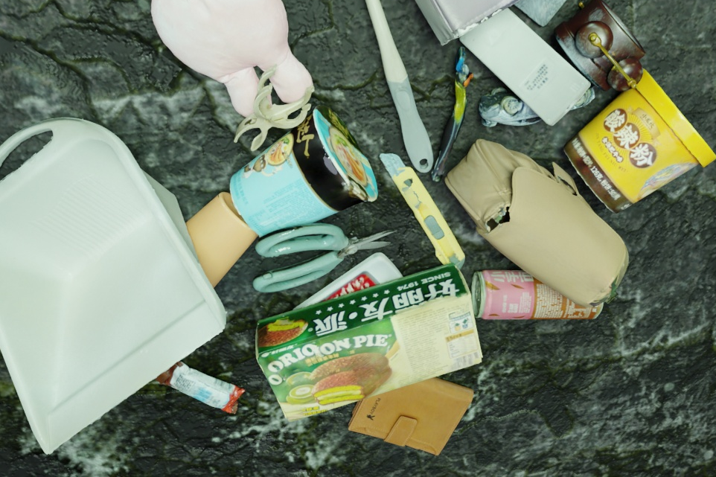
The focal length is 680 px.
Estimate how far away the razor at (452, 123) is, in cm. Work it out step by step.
Opposite edges: (465, 48), (436, 181)
Physical size parallel to the image plane ~ 14.1 cm
Size in the image = sqrt((465 - 436)**2 + (181 - 48)**2) = 136 px
Distance from the camera = focal length * physical size / size in the image = 680 * 14.1 / 136 = 70.5 cm
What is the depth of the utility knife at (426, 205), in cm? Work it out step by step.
Opposite edges: (391, 153), (458, 267)
Physical size parallel to the image plane ~ 14.9 cm
Size in the image = sqrt((458 - 391)**2 + (267 - 153)**2) = 132 px
Distance from the camera = focal length * physical size / size in the image = 680 * 14.9 / 132 = 76.8 cm
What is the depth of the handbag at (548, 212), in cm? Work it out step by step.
Opposite edges: (466, 155), (619, 285)
Physical size parallel to the image plane ~ 21.0 cm
Size in the image = sqrt((619 - 466)**2 + (285 - 155)**2) = 201 px
Distance from the camera = focal length * physical size / size in the image = 680 * 21.0 / 201 = 71.0 cm
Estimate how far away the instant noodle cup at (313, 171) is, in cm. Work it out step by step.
Opposite edges: (243, 221), (354, 142)
Physical size parallel to the image plane ~ 13.8 cm
Size in the image = sqrt((354 - 243)**2 + (221 - 142)**2) = 136 px
Distance from the camera = focal length * physical size / size in the image = 680 * 13.8 / 136 = 69.0 cm
